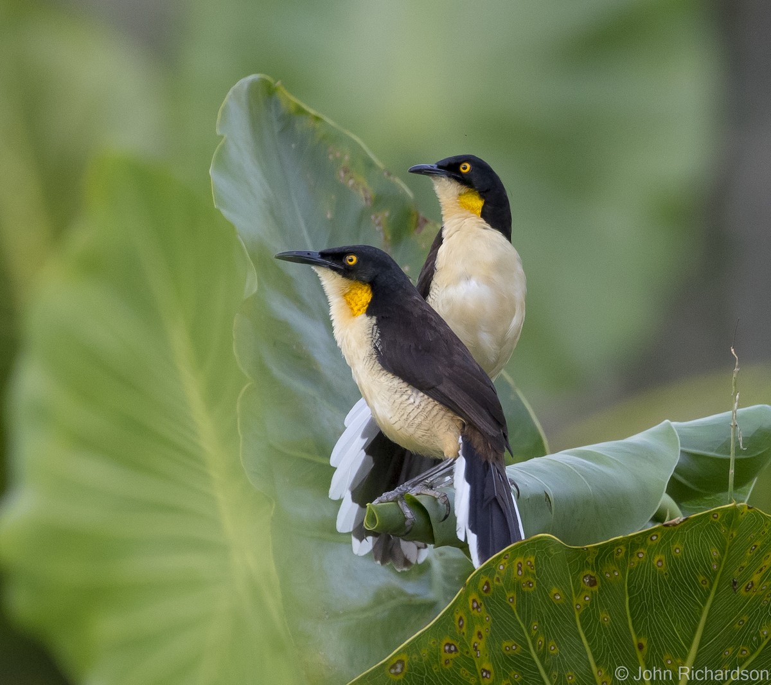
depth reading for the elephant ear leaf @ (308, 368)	0.71 m
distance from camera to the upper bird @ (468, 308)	0.69 m
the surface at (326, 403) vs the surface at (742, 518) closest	the surface at (742, 518)
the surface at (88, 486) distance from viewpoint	0.67 m
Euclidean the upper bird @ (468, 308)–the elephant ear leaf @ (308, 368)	0.09 m
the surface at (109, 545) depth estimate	0.68 m
